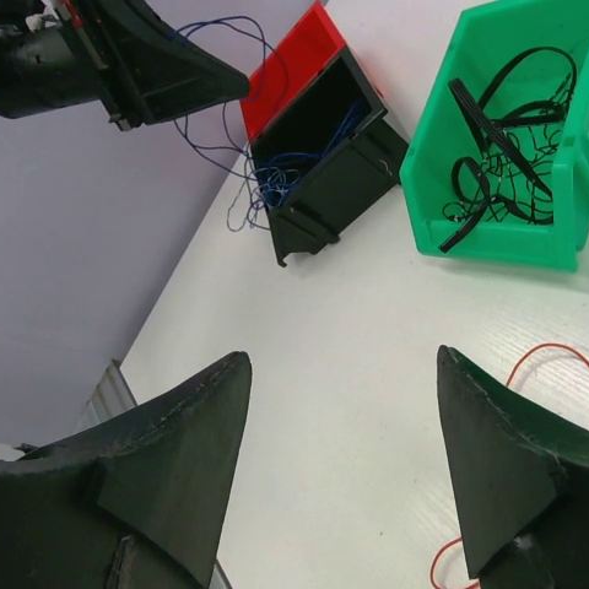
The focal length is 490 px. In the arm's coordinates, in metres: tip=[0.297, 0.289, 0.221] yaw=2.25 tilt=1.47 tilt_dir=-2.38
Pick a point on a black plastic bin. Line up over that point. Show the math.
Black plastic bin: at (339, 184)
Going straight down, the gripper lands at: (564, 470)
Error right in the picture: about -0.118 m
Error up in the picture: about 0.251 m
Picture right, in the arm's axes = (cos(yaw), sin(yaw)) = (cos(2.25), sin(2.25)) = (-0.628, 0.778)
Picture up, in the arm's axes = (-sin(yaw), cos(yaw)) = (-0.778, -0.628)
Move = error right * picture right + error up * picture up = -0.118 * (-0.628, 0.778) + 0.251 * (-0.778, -0.628) = (-0.121, -0.249) m
New position = tip + move = (0.297, 0.289) + (-0.121, -0.249) = (0.176, 0.040) m
Distance to move = sqrt((-0.121)^2 + (-0.249)^2) = 0.277 m
Already lined up (within 0.02 m)? 0.277 >= 0.02, so no
